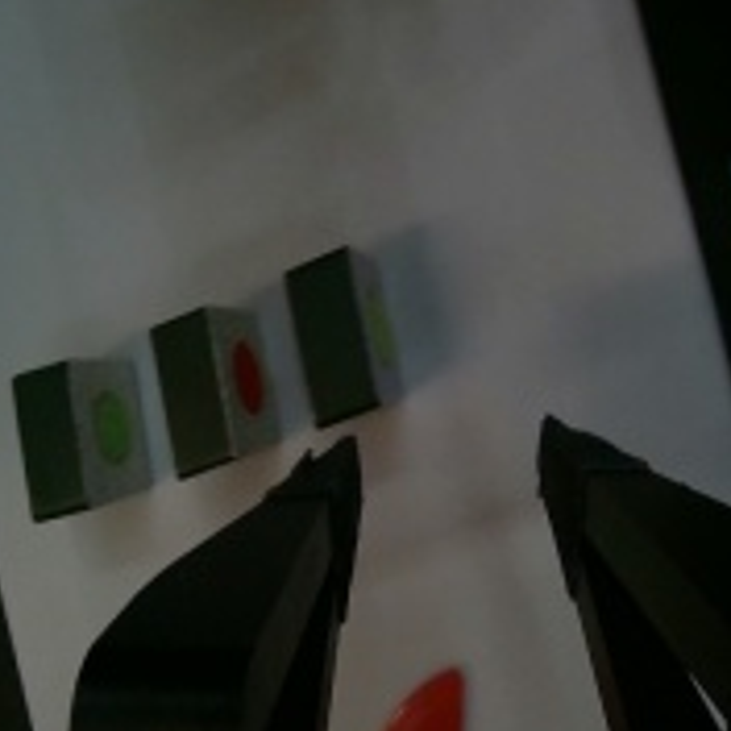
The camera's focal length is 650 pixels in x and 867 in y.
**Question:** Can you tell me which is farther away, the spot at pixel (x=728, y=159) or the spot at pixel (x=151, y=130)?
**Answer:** Between the spot at pixel (x=728, y=159) and the spot at pixel (x=151, y=130), the more distant from the lens is the spot at pixel (x=151, y=130).

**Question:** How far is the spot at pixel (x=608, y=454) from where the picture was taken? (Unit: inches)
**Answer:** Seen from the camera, the spot at pixel (x=608, y=454) lies at a depth of 4.7 inches.

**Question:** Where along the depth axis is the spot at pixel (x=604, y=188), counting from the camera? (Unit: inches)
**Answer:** The distance between the lens and the spot at pixel (x=604, y=188) is 7.9 inches.

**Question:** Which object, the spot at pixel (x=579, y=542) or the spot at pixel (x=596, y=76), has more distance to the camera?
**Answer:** As for the spot at pixel (x=579, y=542) and the spot at pixel (x=596, y=76), the farther away is the spot at pixel (x=596, y=76).

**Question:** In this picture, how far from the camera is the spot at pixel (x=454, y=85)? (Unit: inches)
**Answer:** Relative to the camera, the spot at pixel (x=454, y=85) sits at a depth of 8.4 inches.

